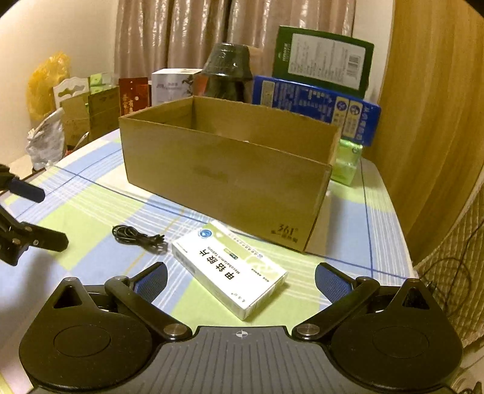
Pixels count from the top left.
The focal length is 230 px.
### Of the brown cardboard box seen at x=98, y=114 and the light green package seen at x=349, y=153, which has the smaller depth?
The light green package.

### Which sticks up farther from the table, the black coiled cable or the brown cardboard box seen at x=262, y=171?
The brown cardboard box.

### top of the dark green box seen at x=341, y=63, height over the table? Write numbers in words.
Thirty centimetres.

